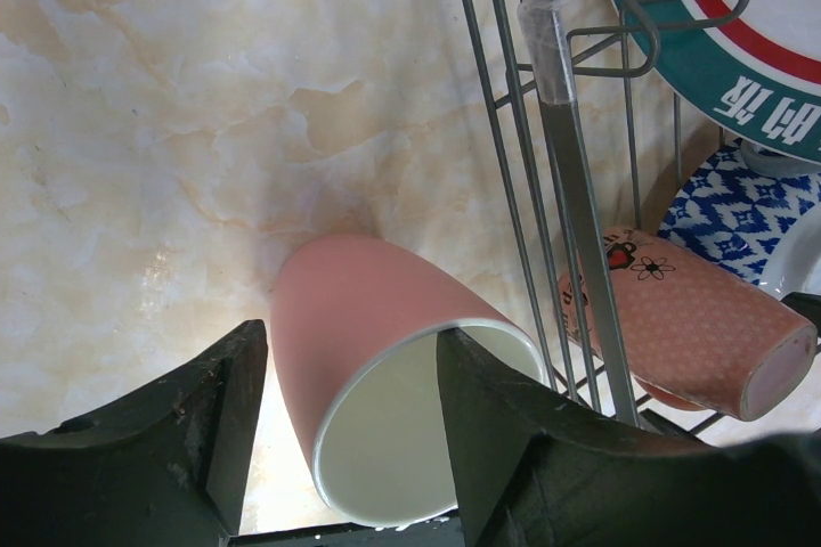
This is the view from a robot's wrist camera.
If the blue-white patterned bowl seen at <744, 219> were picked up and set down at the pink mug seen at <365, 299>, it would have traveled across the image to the left.
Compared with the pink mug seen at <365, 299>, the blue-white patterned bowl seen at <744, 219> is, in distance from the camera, farther.
